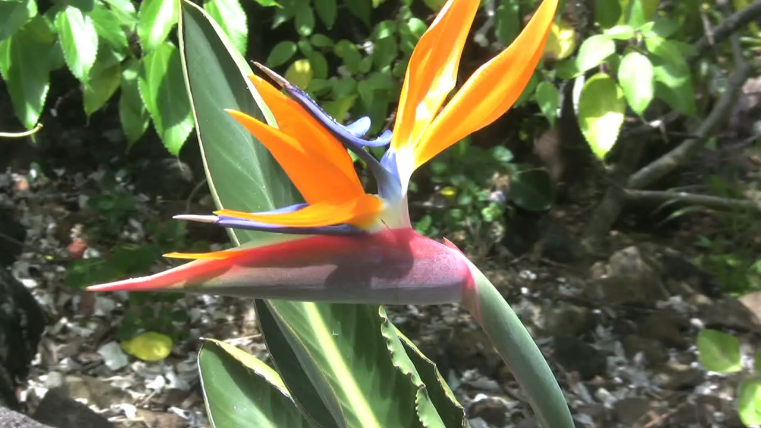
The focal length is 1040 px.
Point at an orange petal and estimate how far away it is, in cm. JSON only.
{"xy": [320, 213], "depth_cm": 47.9}
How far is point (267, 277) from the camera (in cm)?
46.1
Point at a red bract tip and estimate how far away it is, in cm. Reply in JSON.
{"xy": [325, 271], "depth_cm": 47.0}
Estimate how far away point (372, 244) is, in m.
0.487
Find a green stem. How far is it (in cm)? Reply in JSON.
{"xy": [518, 352], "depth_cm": 52.3}
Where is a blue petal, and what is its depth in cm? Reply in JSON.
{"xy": [288, 229], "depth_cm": 46.9}
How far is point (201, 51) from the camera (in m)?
0.707
